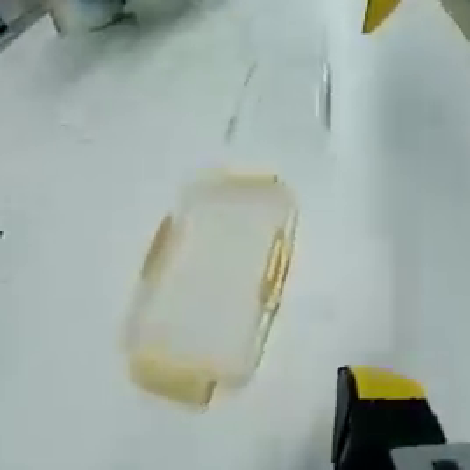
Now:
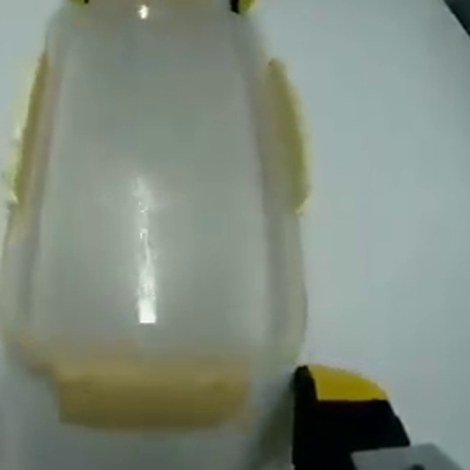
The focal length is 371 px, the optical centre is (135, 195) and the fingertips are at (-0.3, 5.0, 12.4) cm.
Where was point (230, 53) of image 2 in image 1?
[269, 223]
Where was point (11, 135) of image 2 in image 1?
[149, 251]
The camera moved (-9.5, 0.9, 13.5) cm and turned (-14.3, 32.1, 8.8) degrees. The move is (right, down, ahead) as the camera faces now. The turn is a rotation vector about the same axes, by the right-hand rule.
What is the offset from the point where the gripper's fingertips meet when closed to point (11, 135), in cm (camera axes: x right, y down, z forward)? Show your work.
In image 1: (149, 251)
Lens distortion: too large to triangulate
Estimated depth ≈ 15.8 cm
Right of the camera ≈ -5.5 cm
Down from the camera ≈ -2.7 cm
From the fingertips = (right, down, depth) - fingertips = (-5.5, -2.7, 15.8) - (-0.3, 5.0, 12.4) = (-5.2, -7.7, 3.4) cm
Between the fingers? no
